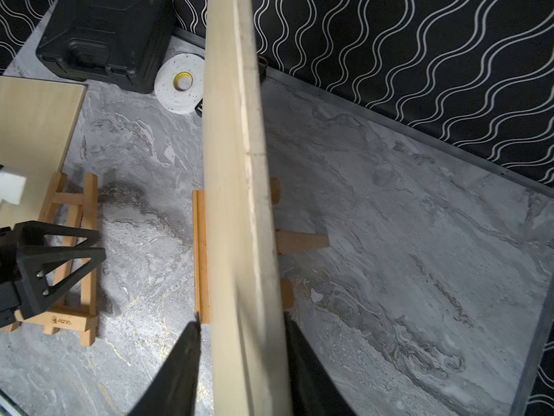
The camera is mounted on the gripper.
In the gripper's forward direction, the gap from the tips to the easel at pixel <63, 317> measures 18.6 cm.
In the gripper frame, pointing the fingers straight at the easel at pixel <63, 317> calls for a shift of 28.2 cm to the left and 22.1 cm down.
